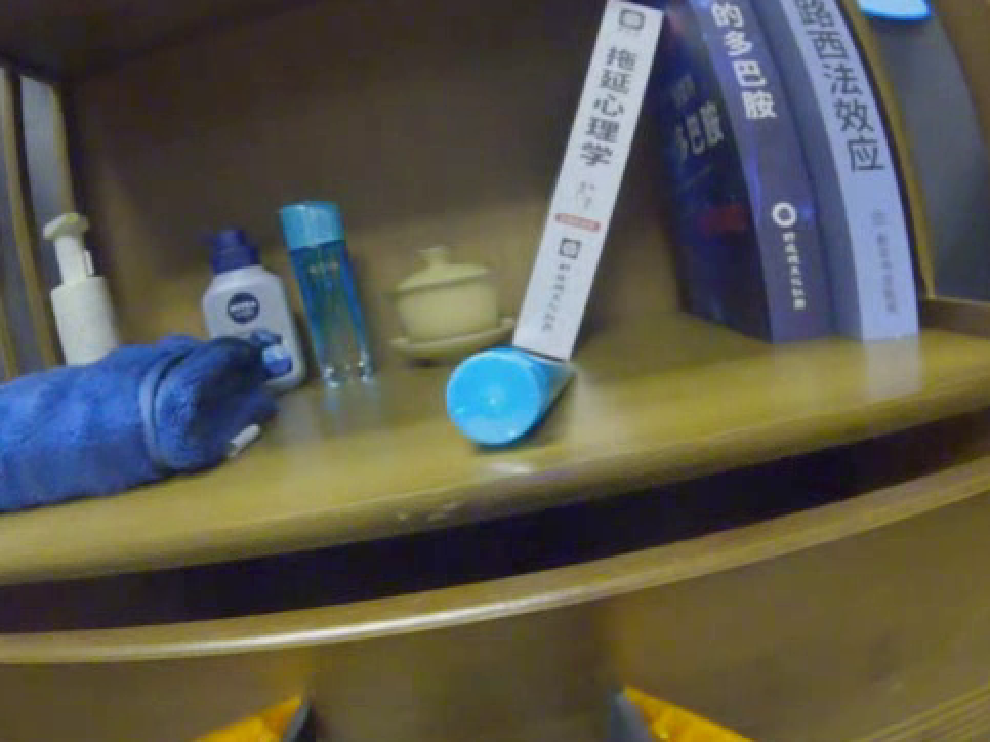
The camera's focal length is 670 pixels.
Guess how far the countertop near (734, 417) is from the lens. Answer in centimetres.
20.0 centimetres, roughly.
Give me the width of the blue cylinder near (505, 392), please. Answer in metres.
Something like 0.034 metres.
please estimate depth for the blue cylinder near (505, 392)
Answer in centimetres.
Estimated at 20.9 centimetres.
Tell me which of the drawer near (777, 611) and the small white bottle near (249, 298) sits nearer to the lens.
It's the drawer.
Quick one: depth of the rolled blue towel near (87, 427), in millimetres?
It's roughly 243 millimetres from the lens.
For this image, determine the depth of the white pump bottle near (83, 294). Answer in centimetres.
40.8 centimetres from the camera.
